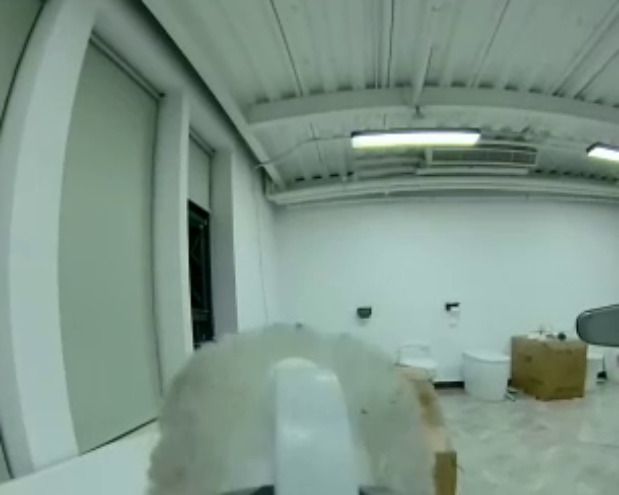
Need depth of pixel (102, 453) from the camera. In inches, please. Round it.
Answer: Estimated at 32 inches.
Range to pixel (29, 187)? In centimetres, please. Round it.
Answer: It's about 87 centimetres away.
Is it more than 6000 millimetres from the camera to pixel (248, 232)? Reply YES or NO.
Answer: NO
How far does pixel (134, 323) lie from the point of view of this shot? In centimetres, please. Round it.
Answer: It's about 147 centimetres away.
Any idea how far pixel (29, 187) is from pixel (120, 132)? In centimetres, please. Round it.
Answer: About 84 centimetres.
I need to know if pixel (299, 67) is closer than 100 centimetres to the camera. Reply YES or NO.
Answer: NO
